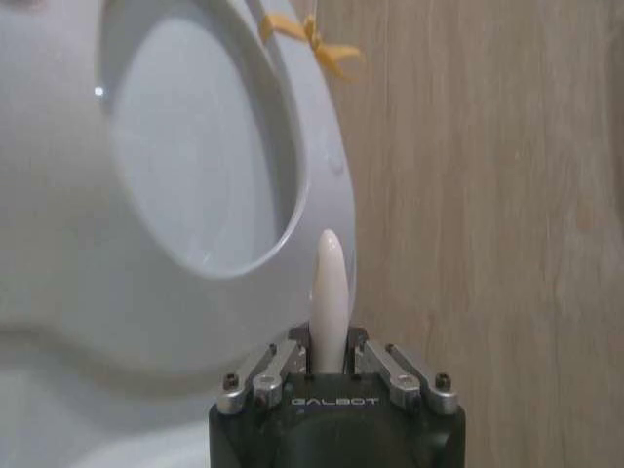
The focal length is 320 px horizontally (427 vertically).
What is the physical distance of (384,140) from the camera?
73.5 centimetres

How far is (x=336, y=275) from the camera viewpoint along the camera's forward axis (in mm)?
181

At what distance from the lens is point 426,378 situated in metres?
0.132

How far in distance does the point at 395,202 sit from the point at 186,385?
0.546 m

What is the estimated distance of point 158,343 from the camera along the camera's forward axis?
0.746 ft

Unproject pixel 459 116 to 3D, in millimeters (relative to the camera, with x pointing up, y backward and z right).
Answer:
(185, -616, 291)

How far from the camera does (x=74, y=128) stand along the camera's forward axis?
19.2cm

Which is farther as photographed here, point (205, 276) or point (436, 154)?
point (436, 154)

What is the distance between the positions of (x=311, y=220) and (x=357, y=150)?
49.3cm

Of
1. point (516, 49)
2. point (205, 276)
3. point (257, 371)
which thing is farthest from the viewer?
point (516, 49)

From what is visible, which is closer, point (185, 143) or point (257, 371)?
point (257, 371)

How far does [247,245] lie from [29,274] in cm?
20.7

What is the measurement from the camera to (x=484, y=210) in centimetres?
56.0

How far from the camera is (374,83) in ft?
2.550

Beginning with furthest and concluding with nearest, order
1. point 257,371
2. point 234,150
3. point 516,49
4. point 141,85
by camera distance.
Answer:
point 516,49 > point 234,150 > point 141,85 > point 257,371

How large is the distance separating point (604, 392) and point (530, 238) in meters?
0.182

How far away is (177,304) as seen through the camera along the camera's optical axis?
0.232 metres

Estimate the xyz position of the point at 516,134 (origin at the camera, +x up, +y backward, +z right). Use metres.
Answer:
(0.140, -0.540, 0.355)

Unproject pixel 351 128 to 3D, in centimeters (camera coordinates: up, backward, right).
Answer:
(21.9, -81.2, 10.0)

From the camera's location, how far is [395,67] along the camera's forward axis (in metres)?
0.739

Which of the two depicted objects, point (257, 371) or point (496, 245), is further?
point (496, 245)

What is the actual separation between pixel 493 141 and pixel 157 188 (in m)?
0.555

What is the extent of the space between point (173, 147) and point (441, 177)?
503 mm
